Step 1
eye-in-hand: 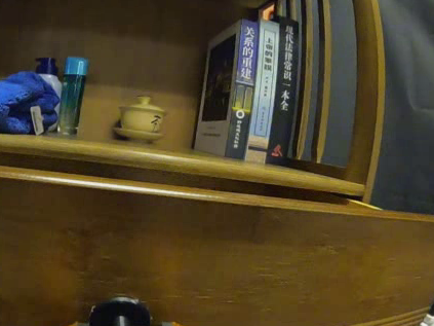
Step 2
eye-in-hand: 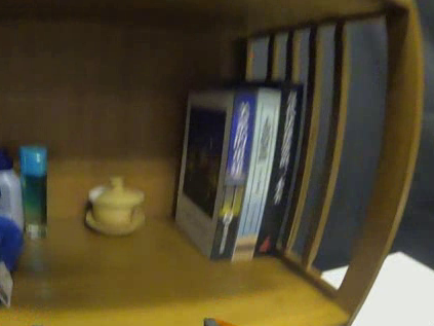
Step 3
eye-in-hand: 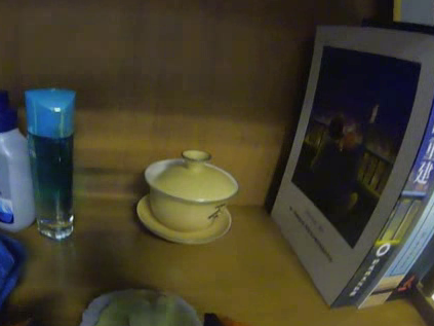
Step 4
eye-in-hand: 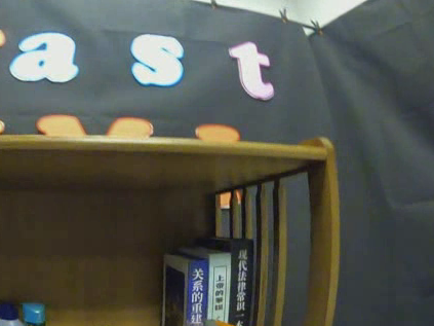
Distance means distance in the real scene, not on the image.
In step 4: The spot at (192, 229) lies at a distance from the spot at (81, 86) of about 72.4 centimeters.
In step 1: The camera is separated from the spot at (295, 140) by 51.3 centimeters.
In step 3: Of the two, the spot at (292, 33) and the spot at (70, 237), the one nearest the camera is the spot at (70, 237).
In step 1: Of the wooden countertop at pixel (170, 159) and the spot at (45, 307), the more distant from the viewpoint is the wooden countertop at pixel (170, 159).
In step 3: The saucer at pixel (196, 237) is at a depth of 28.8 centimeters.
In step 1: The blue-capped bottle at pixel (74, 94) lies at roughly 49.6 centimeters from the camera.
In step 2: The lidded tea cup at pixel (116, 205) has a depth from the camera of 45.2 centimeters.
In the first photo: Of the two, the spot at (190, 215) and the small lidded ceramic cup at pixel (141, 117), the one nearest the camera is the spot at (190, 215).
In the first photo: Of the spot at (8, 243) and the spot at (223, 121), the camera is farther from the spot at (223, 121).
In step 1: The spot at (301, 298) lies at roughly 17.1 centimeters from the camera.
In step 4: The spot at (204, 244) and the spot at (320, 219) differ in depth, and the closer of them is the spot at (320, 219).
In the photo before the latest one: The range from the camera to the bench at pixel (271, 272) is 28.5 centimeters.
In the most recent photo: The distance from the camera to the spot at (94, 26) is 115.4 centimeters.
